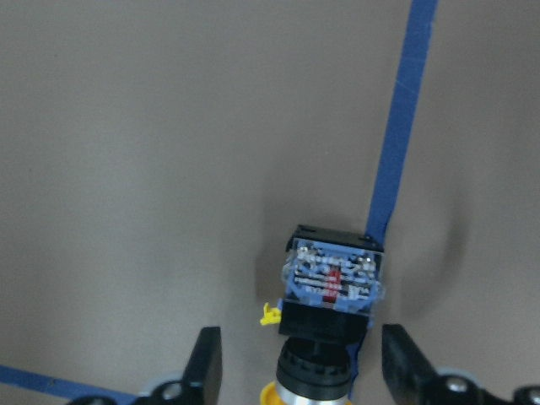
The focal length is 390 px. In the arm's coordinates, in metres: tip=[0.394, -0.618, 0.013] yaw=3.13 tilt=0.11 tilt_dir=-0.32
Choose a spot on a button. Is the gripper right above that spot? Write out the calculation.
Button: pixel (332, 283)
Going straight down, the gripper lands at: (300, 344)
Gap right in the image ~ 0.013 m
Gap up in the image ~ 0.029 m
Image right, in the arm's axes = (cos(yaw), sin(yaw)) = (cos(3.13), sin(3.13)) = (-1.000, 0.012)
Image up, in the arm's axes = (-sin(yaw), cos(yaw)) = (-0.012, -1.000)
Move = gap right * image right + gap up * image up = 0.013 * (-1.000, 0.012) + 0.029 * (-0.012, -1.000) = (-0.013, -0.029) m
New position = tip + move = (0.394, -0.618) + (-0.013, -0.029) = (0.381, -0.647) m
Distance to move = sqrt((-0.013)**2 + (-0.029)**2) = 0.032 m
Lined up (within 0.02 m)? 0.032 >= 0.02, so no
